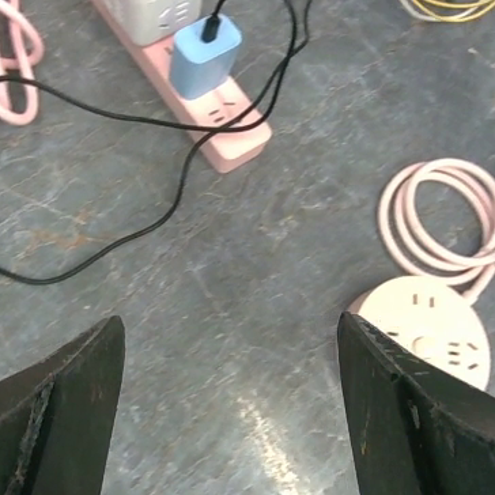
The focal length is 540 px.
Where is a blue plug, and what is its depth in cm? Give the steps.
Location: (203, 63)
Edges: (169, 74), (241, 35)
Size in the image = sqrt((241 - 169)^2 + (74 - 35)^2) = 82 px
Actual size: about 5.3 cm
Depth = focal length * actual size / size in the image = 540 * 5.3 / 82 = 34.9 cm
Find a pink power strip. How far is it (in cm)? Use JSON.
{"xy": [226, 151], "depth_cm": 36.5}
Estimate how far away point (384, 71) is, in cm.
45.3
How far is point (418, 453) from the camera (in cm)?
8.4
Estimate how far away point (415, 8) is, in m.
0.48
